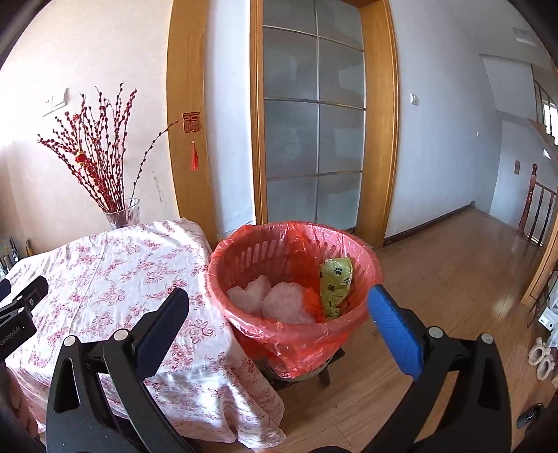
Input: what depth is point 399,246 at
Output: 64.9 in
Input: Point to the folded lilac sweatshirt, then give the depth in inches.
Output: No folded lilac sweatshirt in view, so I can't say.
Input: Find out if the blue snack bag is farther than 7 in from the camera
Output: I'd need a view that shows the blue snack bag, and this one doesn't.
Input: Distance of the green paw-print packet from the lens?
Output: 16.3 in
